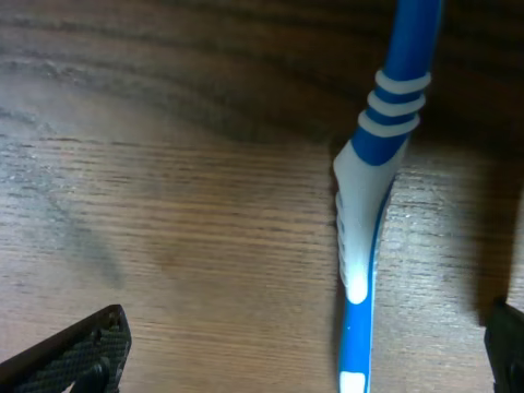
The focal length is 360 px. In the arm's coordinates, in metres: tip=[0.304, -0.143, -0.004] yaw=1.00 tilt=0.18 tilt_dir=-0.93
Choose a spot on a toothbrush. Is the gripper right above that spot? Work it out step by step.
Toothbrush: pixel (368, 159)
Spot straight below the gripper: (299, 301)
Error right in the picture ≈ 0.013 m
Error up in the picture ≈ 0.051 m
Picture right, in the arm's axes = (cos(yaw), sin(yaw)) = (cos(1.00), sin(1.00)) = (0.540, 0.841)
Picture up, in the arm's axes = (-sin(yaw), cos(yaw)) = (-0.841, 0.540)
Move = error right × picture right + error up × picture up = 0.013 × (0.540, 0.841) + 0.051 × (-0.841, 0.540) = (-0.036, 0.038) m
New position = tip + move = (0.304, -0.143) + (-0.036, 0.038) = (0.268, -0.105) m
Distance to move = √((-0.036)² + 0.038²) = 0.052 m
Lined up (within 0.02 m)? 0.052 ≥ 0.02, so no
